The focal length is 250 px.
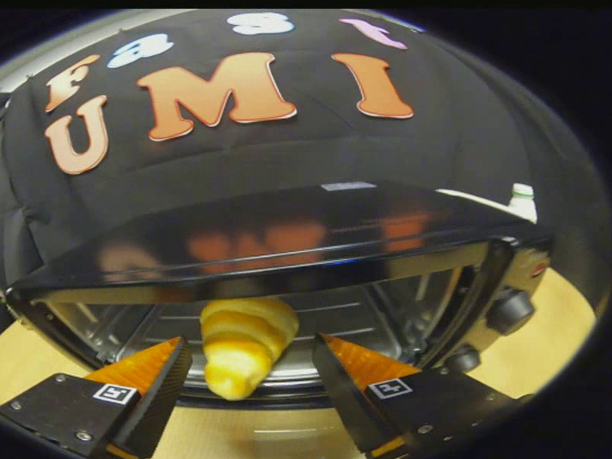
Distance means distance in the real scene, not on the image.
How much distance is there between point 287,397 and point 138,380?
140 mm

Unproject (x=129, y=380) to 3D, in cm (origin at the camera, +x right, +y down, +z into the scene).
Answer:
(-7.1, 7.5, 6.6)

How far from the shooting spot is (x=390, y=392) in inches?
2.67

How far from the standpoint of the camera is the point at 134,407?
4.7cm

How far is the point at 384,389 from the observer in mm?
71

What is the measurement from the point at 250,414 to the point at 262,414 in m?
0.012

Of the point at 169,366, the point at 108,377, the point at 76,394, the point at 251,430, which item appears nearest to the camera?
the point at 76,394

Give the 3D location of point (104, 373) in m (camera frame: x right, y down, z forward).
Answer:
(-0.086, 0.075, 0.064)

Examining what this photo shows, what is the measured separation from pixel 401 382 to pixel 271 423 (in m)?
0.166

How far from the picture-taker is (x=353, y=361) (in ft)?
0.343

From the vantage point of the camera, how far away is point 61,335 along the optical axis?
0.112 meters

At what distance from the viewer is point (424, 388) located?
0.066 m

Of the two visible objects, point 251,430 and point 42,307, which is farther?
point 251,430

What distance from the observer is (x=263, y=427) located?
14.9cm

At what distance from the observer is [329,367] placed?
0.111 meters

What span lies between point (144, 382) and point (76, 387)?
1.28 inches

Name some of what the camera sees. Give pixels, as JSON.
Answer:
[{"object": "wire rack", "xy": [357, 319]}, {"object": "white bottle", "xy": [523, 201]}, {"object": "black toaster oven", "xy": [288, 232]}, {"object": "golden croissant", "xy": [242, 347]}, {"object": "wooden table", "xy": [549, 330]}]

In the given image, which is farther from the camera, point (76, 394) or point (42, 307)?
point (42, 307)
